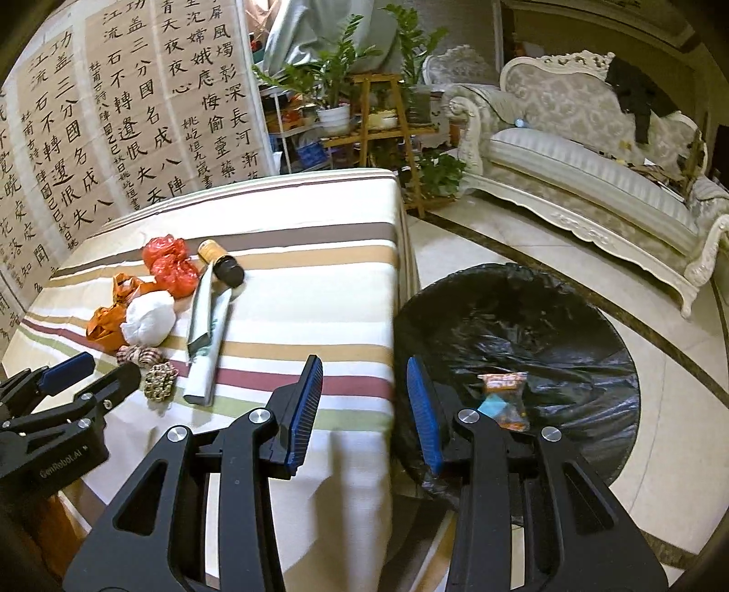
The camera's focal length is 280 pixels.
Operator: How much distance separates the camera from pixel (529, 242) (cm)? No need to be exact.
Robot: 125 cm.
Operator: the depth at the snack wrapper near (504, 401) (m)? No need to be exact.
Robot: 0.26 m.
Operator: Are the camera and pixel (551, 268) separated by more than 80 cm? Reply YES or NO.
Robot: YES.
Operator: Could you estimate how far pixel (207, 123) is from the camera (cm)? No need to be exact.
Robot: 79 cm.
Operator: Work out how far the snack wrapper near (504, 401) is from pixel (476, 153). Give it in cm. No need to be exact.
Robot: 150 cm.
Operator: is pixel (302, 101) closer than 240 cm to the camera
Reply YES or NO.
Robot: YES.
